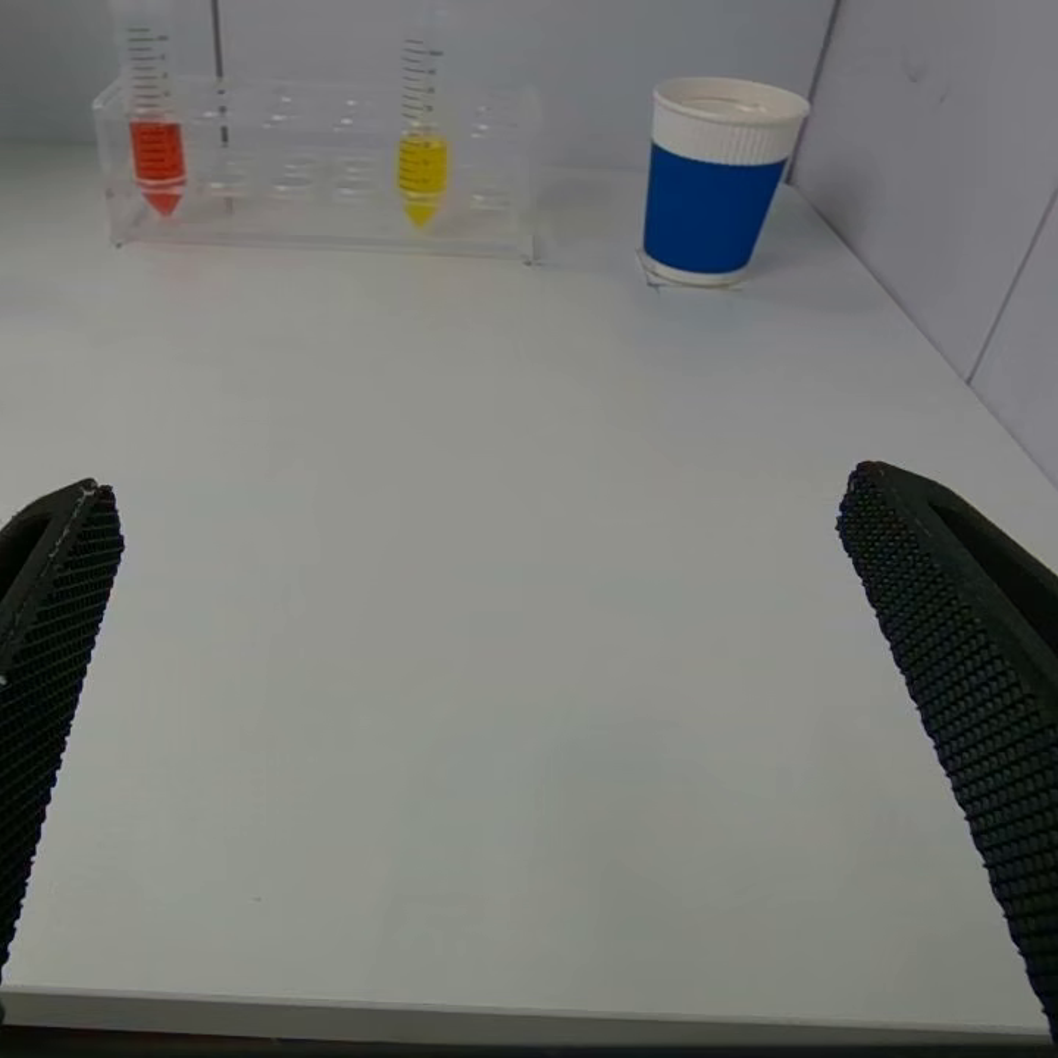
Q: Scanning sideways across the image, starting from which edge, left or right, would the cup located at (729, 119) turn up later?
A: Left
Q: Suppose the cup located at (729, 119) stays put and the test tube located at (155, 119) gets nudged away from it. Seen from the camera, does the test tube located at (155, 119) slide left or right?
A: Left
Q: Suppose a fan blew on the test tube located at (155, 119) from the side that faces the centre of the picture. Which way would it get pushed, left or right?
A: Left
